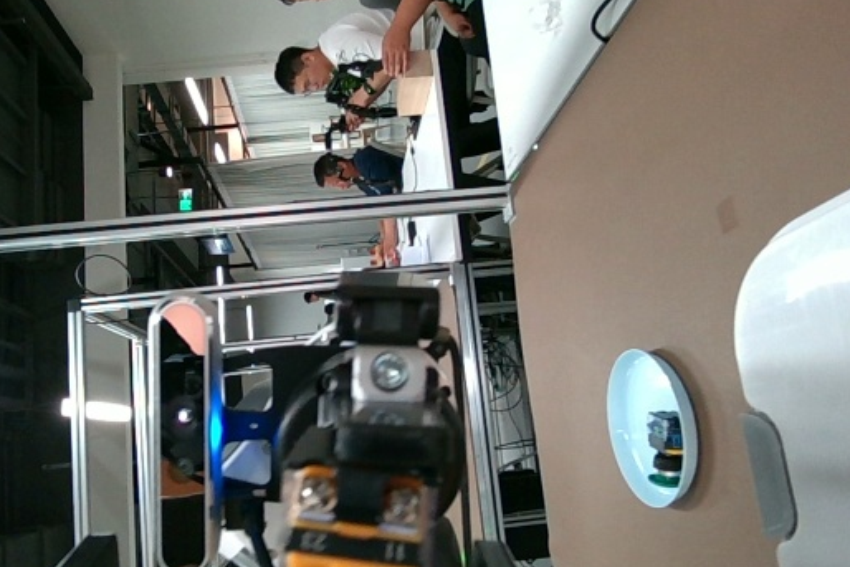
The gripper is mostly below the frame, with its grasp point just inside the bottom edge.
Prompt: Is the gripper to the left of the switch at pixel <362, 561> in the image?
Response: Yes

